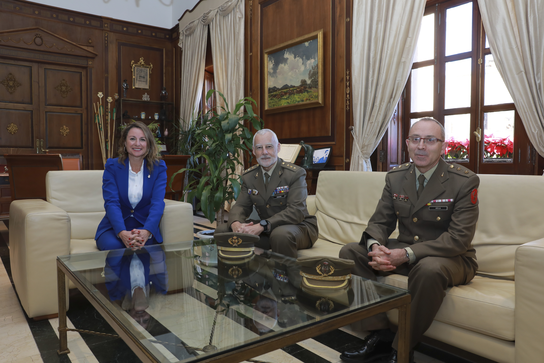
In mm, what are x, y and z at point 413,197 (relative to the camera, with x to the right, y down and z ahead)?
(689, 78, 1846)

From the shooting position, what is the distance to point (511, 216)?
1800 millimetres

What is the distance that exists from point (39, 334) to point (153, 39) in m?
6.56

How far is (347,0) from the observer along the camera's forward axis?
3.95m

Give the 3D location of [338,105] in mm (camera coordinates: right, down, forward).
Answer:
(722, -822, 4098)

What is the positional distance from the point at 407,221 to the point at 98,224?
6.65ft

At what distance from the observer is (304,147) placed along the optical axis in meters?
4.10

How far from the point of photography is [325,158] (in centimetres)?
408

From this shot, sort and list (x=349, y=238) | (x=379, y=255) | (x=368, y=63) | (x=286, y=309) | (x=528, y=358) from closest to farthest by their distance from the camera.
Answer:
1. (x=286, y=309)
2. (x=528, y=358)
3. (x=379, y=255)
4. (x=349, y=238)
5. (x=368, y=63)

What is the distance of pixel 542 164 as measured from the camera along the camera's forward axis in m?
2.82

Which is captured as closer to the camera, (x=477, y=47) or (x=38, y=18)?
(x=477, y=47)

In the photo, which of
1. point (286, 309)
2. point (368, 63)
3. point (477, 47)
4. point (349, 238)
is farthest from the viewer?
point (368, 63)

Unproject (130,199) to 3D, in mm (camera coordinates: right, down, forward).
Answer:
(-917, 116, 2463)

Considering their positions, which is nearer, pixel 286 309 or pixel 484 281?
pixel 286 309

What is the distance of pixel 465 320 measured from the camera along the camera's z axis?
4.83 ft

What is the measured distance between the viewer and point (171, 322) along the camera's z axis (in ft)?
3.44

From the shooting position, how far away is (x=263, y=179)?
2.55 meters

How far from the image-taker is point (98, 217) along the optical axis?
2650 mm

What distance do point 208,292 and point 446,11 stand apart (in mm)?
3306

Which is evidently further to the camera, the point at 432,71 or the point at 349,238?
the point at 432,71

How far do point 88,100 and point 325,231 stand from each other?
5.79m

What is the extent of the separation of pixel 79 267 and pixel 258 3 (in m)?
4.55

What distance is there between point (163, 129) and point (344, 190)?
18.7 ft
